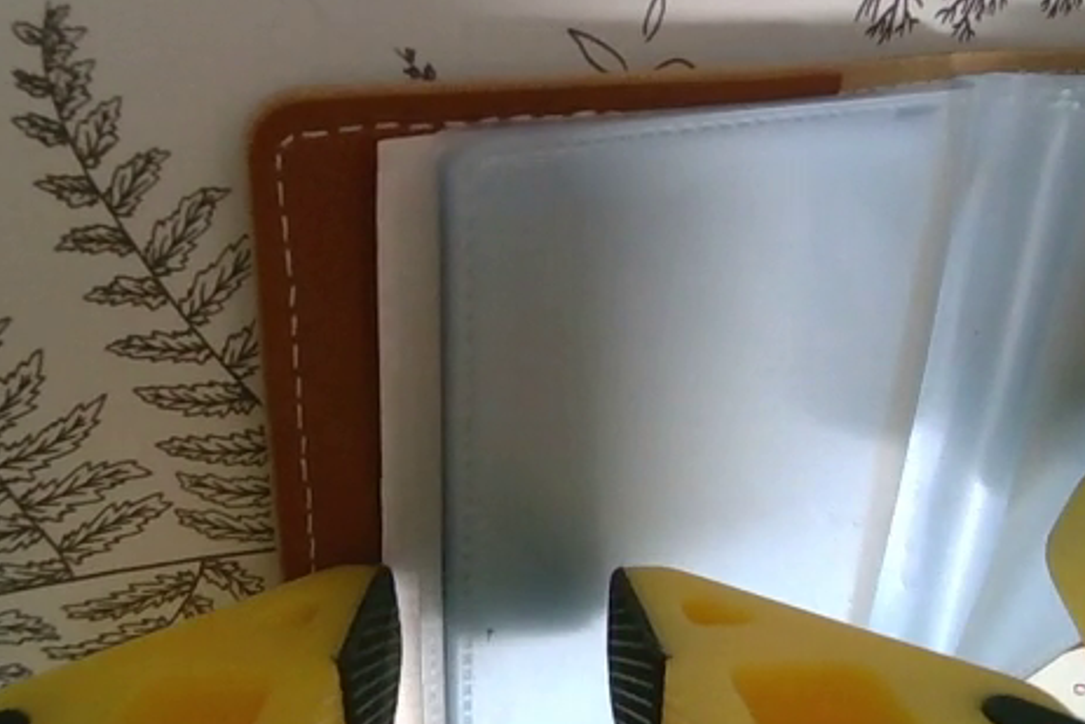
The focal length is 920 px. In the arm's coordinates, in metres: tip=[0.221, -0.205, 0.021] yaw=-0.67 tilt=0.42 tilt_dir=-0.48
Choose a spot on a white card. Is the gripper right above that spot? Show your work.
White card: pixel (408, 364)
Going straight down, the gripper lands at: (485, 579)
Offset right in the image ≈ -0.007 m
Offset up in the image ≈ 0.026 m
Image right, in the arm's axes = (cos(yaw), sin(yaw)) = (cos(-0.67), sin(-0.67)) = (0.784, -0.621)
Image up, in the arm's axes = (-sin(yaw), cos(yaw)) = (0.621, 0.784)
Move = offset right · image right + offset up · image up = -0.007 · (0.784, -0.621) + 0.026 · (0.621, 0.784) = (0.011, 0.025) m
New position = tip + move = (0.221, -0.205) + (0.011, 0.025) = (0.232, -0.180) m
Length of the move = √(0.011² + 0.025²) = 0.027 m
Lined up (within 0.02 m)? 0.027 ≥ 0.02, so no
